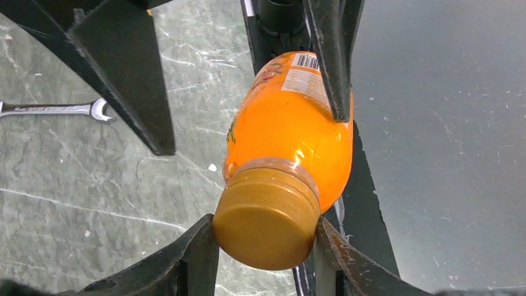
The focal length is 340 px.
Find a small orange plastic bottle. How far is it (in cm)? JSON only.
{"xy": [286, 169], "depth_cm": 13.0}
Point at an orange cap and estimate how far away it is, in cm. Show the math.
Location: (267, 212)
Edge pixels: (218, 202), (314, 234)
Size in pixels = sqrt((314 - 218)^2 + (234 - 202)^2) = 101 px
Physical size ≈ 3.7 cm
Distance = focal length * physical size / size in pixels = 340 * 3.7 / 101 = 12.5 cm
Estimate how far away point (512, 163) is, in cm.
44.9
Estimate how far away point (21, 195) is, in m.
0.395
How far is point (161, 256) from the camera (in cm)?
9.7
